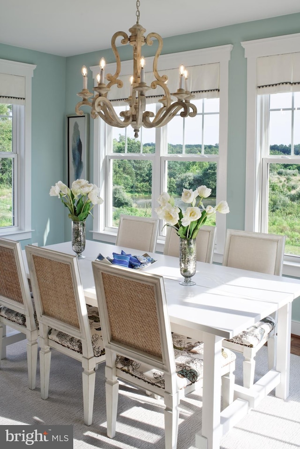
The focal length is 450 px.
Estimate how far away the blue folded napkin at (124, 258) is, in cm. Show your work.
Endpoints: (112, 256), (140, 262)
Actual span ≈ 19.2 cm
Apparent span = sqrt((140 - 112)^2 + (262 - 256)^2) = 29 px
Distance = focal length * actual span / apparent span = 450 * 19.2 / 29 = 297.9 cm
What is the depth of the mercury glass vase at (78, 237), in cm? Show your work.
Endpoints: (78, 221), (78, 259)
Actual span ≈ 28.5 cm
Apparent span = 259 - 221 = 38 px
Distance = focal length * actual span / apparent span = 450 * 28.5 / 38 = 337.5 cm
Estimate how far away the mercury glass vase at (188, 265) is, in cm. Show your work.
Endpoints: (187, 239), (187, 286)
Actual span ≈ 28.4 cm
Apparent span = 286 - 239 = 47 px
Distance = focal length * actual span / apparent span = 450 * 28.4 / 47 = 271.9 cm
